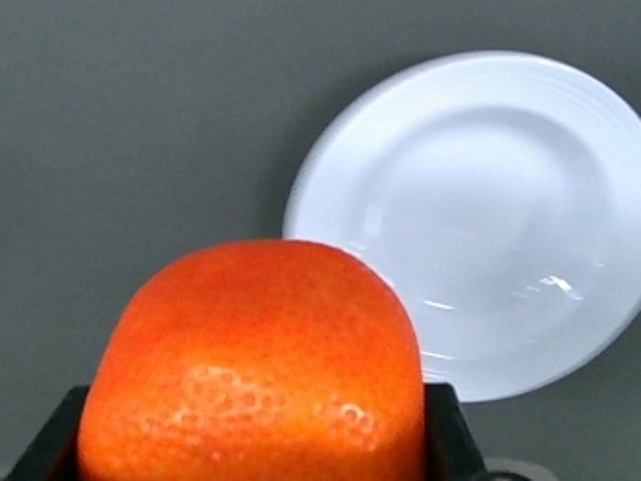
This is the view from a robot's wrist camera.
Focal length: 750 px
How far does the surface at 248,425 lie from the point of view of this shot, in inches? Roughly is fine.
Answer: 5 inches
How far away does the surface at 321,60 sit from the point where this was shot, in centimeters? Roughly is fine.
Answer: 41 centimeters
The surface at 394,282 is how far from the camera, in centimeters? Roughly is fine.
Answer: 47 centimeters
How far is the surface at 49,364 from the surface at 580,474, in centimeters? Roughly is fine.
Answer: 38 centimeters
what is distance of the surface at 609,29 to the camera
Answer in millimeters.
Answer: 416 millimeters
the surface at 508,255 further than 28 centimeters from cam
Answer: Yes
